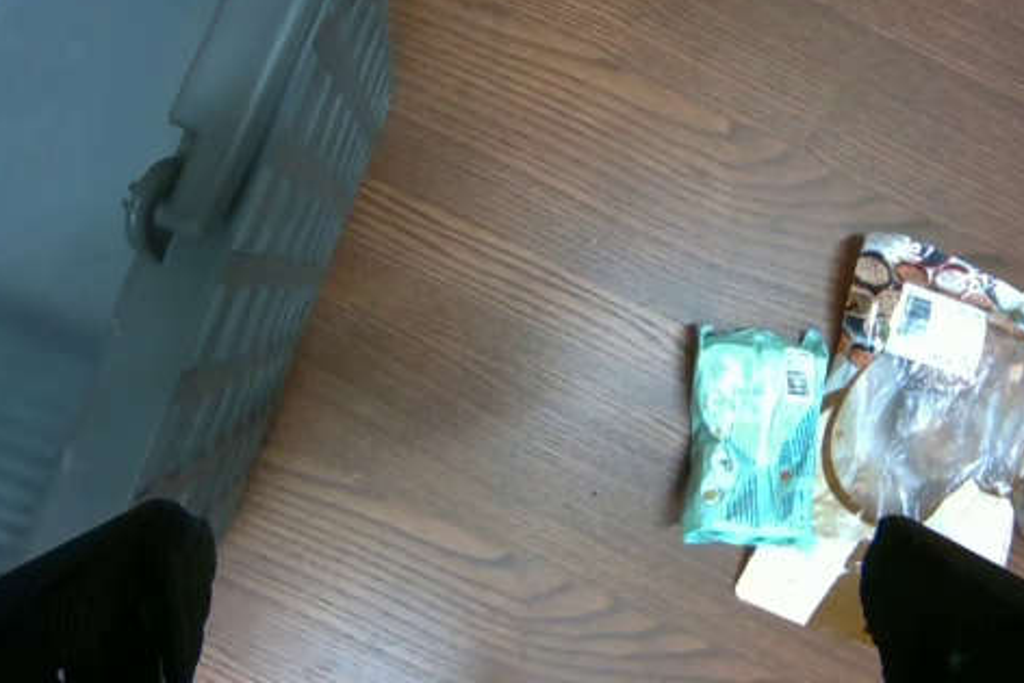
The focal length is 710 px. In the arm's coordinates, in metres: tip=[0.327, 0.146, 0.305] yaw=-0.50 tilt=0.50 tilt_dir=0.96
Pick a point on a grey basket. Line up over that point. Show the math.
Grey basket: pixel (109, 57)
Going straight down, the gripper lands at: (495, 374)
Offset right in the image ≈ -0.213 m
Offset up in the image ≈ 0.173 m
Image right, in the arm's axes = (cos(yaw), sin(yaw)) = (cos(-0.50), sin(-0.50)) = (0.878, -0.479)
Image up, in the arm's axes = (-sin(yaw), cos(yaw)) = (0.479, 0.878)
Move = offset right × image right + offset up × image up = -0.213 × (0.878, -0.479) + 0.173 × (0.479, 0.878) = (-0.104, 0.254) m
New position = tip + move = (0.327, 0.146) + (-0.104, 0.254) = (0.223, 0.400) m
Length of the move = √((-0.104)² + 0.254²) = 0.274 m
Lined up already (within 0.02 m)? 0.274 ≥ 0.02, so no
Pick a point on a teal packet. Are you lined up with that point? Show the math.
Teal packet: pixel (760, 376)
Going straight down, the gripper lands at: (495, 374)
Offset right in the image ≈ 0.146 m
Offset up in the image ≈ 0.002 m
Image right, in the arm's axes = (cos(yaw), sin(yaw)) = (cos(-0.50), sin(-0.50)) = (0.878, -0.479)
Image up, in the arm's axes = (-sin(yaw), cos(yaw)) = (0.479, 0.878)
Move = offset right × image right + offset up × image up = 0.146 × (0.878, -0.479) + 0.002 × (0.479, 0.878) = (0.129, -0.068) m
New position = tip + move = (0.327, 0.146) + (0.129, -0.068) = (0.456, 0.078) m
Length of the move = √(0.129² + (-0.068)²) = 0.146 m
Lined up (within 0.02 m)? 0.146 ≥ 0.02, so no
